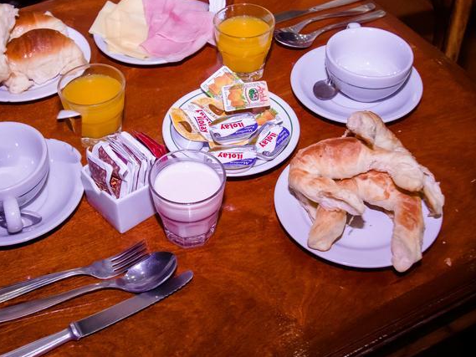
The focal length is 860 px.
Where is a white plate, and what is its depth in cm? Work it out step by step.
Location: (355, 237)
Edge pixels: (276, 214), (427, 248)
Size in pixels = √((427 - 276)² + (248 - 214)²) = 155 px
Real size ≈ 13.6 cm
Distance = focal length · real size / size in pixels = 860 · 13.6 / 155 = 75.5 cm
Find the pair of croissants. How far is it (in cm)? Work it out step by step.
Location: (362, 183)
Edge pixels: (297, 154), (441, 214)
Size in pixels = √((441 - 297)² + (214 - 154)²) = 156 px
Real size ≈ 13.6 cm
Distance = focal length · real size / size in pixels = 860 · 13.6 / 156 = 75.0 cm
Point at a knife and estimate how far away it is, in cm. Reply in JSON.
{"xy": [73, 332], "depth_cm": 69.9}
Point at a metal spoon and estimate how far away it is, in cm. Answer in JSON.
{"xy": [125, 283], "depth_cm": 73.3}
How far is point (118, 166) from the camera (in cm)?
76.0
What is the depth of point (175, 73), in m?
0.942
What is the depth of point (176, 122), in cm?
85.5
